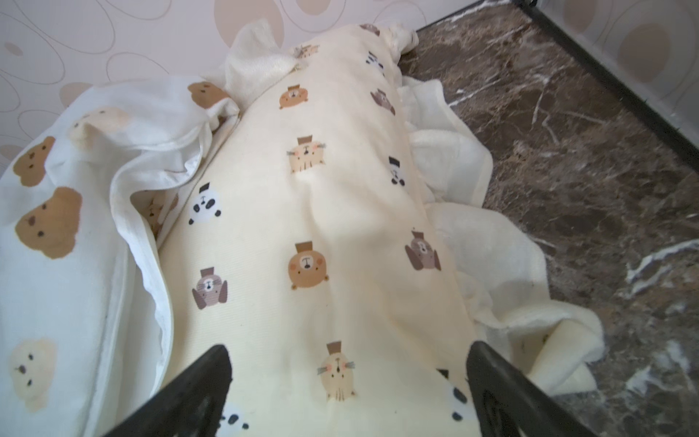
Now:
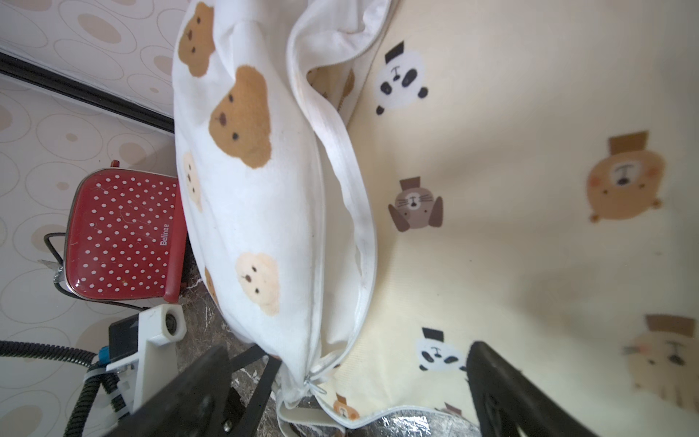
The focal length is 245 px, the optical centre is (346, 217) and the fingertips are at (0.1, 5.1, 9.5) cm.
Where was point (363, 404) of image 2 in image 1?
out of view
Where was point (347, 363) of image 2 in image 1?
out of view
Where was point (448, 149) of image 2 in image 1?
[229, 249]
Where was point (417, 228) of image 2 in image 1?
[211, 305]
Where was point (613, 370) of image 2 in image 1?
[316, 387]
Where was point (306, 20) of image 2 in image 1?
[134, 163]
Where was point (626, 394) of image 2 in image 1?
[324, 403]
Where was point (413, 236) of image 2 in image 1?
[208, 312]
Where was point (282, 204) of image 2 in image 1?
[75, 289]
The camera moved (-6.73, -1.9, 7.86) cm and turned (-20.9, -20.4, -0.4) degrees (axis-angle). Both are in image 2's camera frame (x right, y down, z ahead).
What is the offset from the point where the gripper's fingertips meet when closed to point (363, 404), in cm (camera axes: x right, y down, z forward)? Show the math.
Same point in image 1: out of view, so can't triangulate
Estimated depth: about 19.0 cm
Right of the camera: about 1.3 cm
Down from the camera: about 13.5 cm
Offset = (right, down, depth) - fingertips = (1.3, 13.5, 19.0) - (0.1, 5.1, 9.5) = (1.2, 8.4, 9.5) cm
Would closing now pinch that exact spot? no
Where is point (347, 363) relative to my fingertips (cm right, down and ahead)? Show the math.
Same point in image 1: out of view, so can't triangulate
Estimated depth: about 18.3 cm
Right of the camera: about 0.1 cm
Down from the camera: about 10.2 cm
Offset = (right, down, depth) - fingertips = (0.1, 10.2, 18.3) - (0.1, 5.1, 9.5) = (0.0, 5.1, 8.8) cm
Would closing now pinch that exact spot? no
